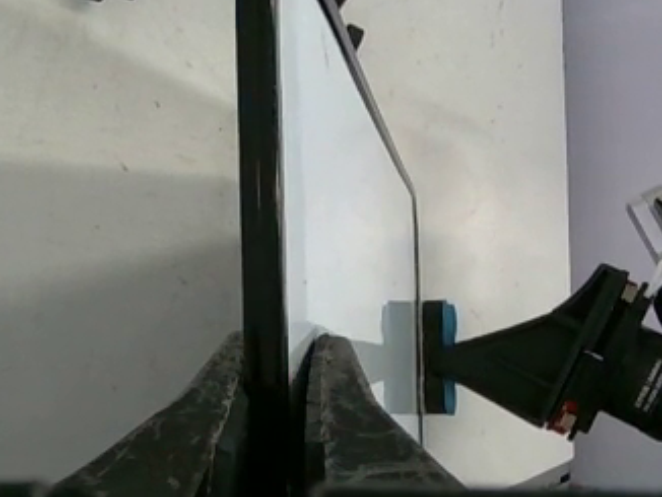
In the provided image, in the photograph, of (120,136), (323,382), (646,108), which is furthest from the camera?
(646,108)

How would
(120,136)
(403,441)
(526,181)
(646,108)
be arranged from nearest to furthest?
1. (403,441)
2. (120,136)
3. (526,181)
4. (646,108)

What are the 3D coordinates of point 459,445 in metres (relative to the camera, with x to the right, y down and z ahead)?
(0.093, 0.143, 0.576)

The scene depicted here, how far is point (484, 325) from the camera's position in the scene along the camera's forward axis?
0.621 m

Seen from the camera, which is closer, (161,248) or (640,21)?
(161,248)

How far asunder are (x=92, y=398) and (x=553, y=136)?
59.4 cm

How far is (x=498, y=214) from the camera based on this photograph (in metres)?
0.657

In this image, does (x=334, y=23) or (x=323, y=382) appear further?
(x=334, y=23)

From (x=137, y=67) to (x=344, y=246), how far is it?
19.6 centimetres

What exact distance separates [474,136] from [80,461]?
420 mm

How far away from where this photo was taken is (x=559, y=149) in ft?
2.606

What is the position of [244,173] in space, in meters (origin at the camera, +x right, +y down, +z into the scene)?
(-0.012, -0.011, 0.115)

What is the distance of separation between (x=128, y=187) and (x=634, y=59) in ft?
2.171

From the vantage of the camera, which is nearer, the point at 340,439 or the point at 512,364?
the point at 340,439

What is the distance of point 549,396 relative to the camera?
45.0 centimetres

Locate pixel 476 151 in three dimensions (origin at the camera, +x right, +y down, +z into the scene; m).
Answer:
(0.113, -0.075, 0.623)

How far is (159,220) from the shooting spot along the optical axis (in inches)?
13.44

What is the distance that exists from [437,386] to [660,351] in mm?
132

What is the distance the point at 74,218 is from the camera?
0.304m

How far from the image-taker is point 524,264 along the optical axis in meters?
0.701

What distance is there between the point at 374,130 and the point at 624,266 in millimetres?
646

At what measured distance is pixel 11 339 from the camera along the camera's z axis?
278 mm

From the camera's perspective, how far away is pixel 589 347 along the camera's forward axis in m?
0.446
